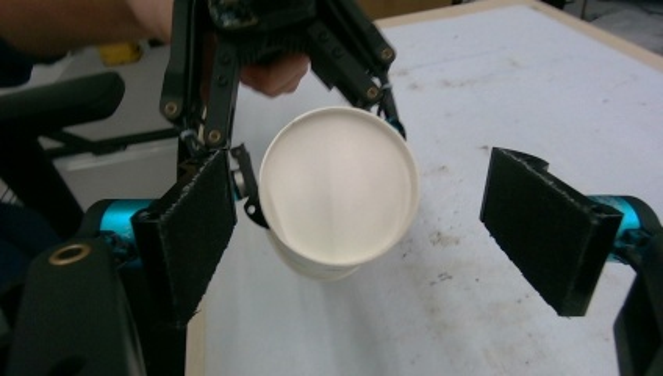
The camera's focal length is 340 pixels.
Looking through the camera, point (479, 118) is about 0.347 m away.
Measured point to point, point (351, 318) and point (624, 273) are 0.181 m apart.
From the lens, point (213, 18) is about 0.147 m away.
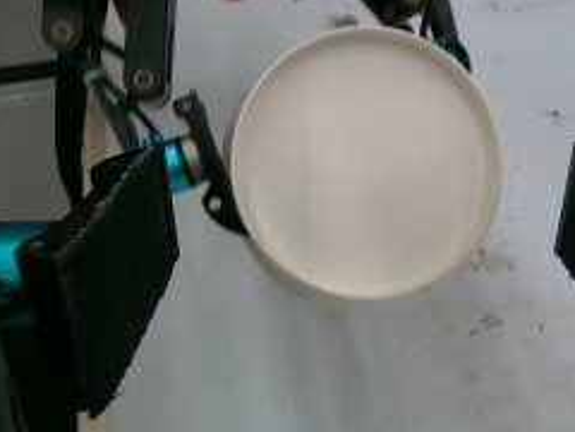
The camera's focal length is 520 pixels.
Looking through the camera, point (5, 128) is about 1.257 m away.
Measured point to point, point (94, 135) and point (573, 27) are 0.325 m apart.
From the lens, point (557, 414) is about 0.193 m away.
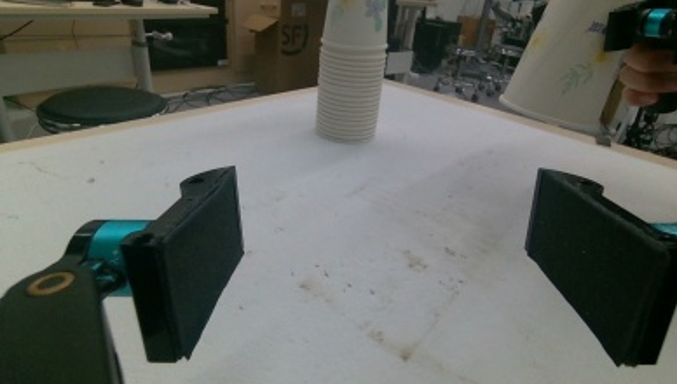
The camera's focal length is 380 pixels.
Looking through the camera, point (503, 119) is about 0.579 m away.
Measured point to point, point (503, 119) and point (182, 53) are 2.575 m apart.
From the lens, point (519, 107) is about 0.260 m away.
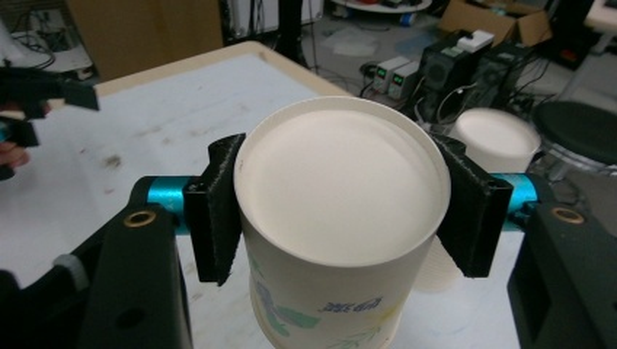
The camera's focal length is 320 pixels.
Looking through the camera, point (181, 217) is about 0.079 m away.
Measured point to point, point (297, 53) and point (329, 32) are 1.177 m apart.
From the lens, point (329, 32) is about 2.506 m away.
